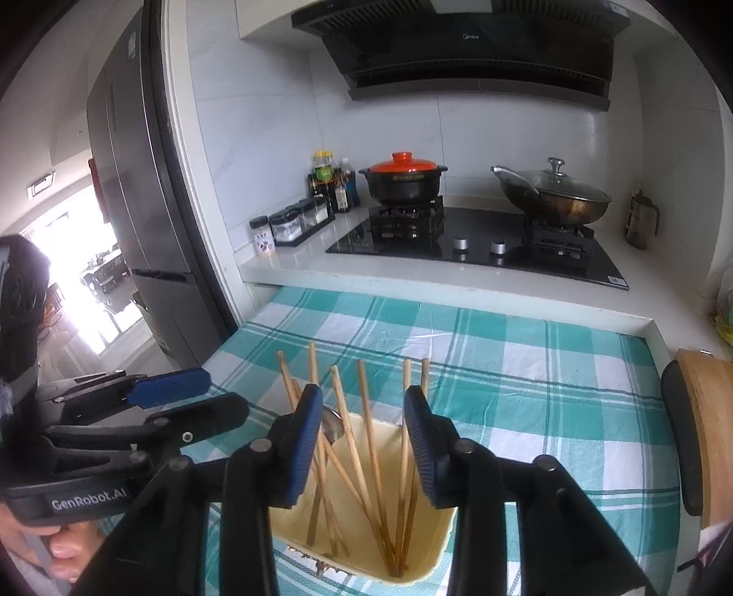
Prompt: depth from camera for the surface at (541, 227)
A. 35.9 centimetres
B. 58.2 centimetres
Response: B

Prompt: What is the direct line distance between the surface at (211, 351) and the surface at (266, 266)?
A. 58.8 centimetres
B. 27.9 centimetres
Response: A

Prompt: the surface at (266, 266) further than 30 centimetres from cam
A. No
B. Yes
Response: B

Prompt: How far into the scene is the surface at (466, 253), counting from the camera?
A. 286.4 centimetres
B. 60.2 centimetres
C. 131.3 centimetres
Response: B

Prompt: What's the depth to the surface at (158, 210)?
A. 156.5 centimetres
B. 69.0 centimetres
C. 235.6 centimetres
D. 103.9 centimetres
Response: B

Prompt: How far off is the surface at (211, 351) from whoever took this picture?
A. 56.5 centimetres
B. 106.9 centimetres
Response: B

